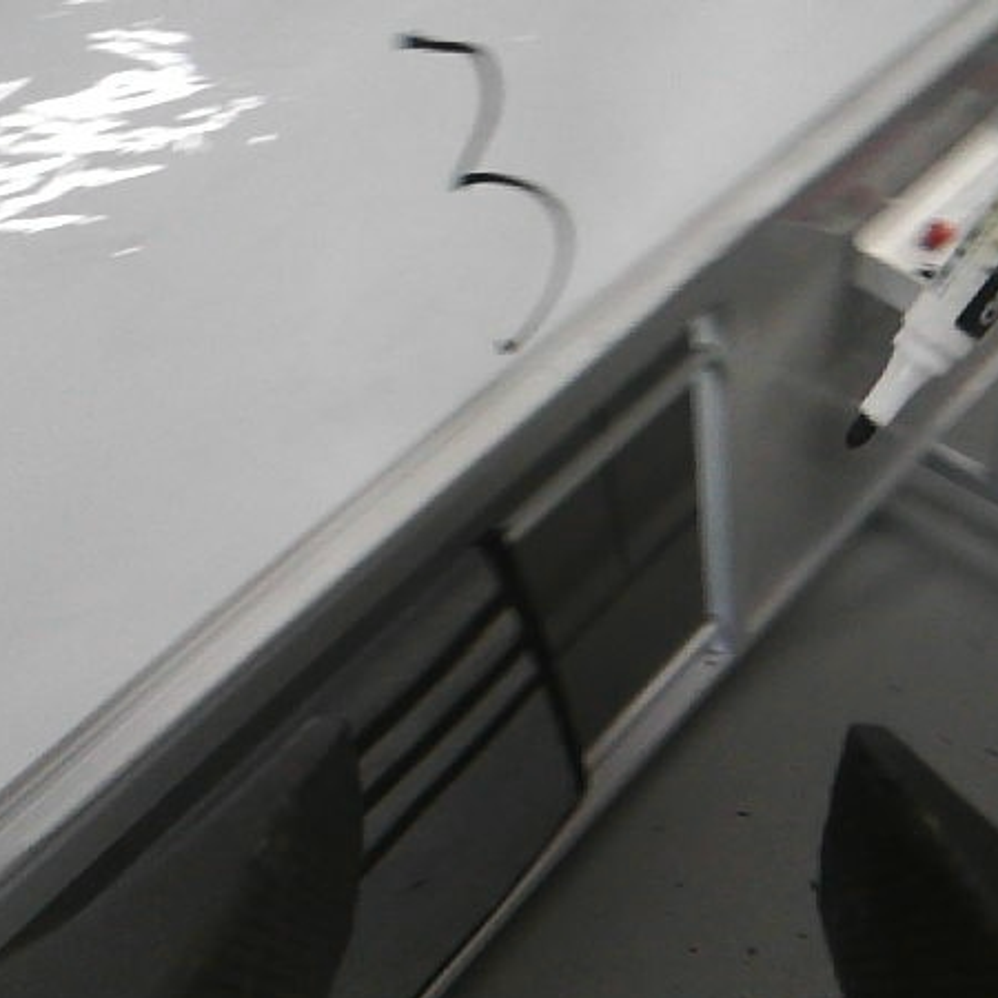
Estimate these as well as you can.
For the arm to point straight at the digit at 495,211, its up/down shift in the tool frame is 3.2 centimetres up.
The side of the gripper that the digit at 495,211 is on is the left.
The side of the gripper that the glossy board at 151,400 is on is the left.
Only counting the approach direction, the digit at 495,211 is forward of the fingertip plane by 26.1 centimetres.
